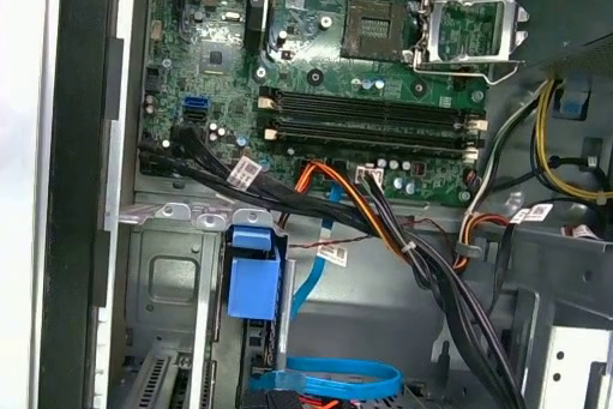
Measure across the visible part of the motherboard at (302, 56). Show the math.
True size ≈ 22.6 cm
Edges: (148, 43), (466, 70)
Size in the image = √((466 − 148)² + (70 − 43)²) = 319 px
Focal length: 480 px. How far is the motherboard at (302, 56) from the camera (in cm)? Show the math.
Distance = focal length × true size / size in the image = 480 × 22.6 / 319 = 34.0 cm
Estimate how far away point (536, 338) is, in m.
0.267
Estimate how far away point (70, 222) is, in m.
0.188
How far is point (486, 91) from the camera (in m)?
0.341
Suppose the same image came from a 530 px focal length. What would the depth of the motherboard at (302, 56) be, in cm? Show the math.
Distance = focal length × true size / size in the image = 530 × 22.6 / 319 = 37.5 cm
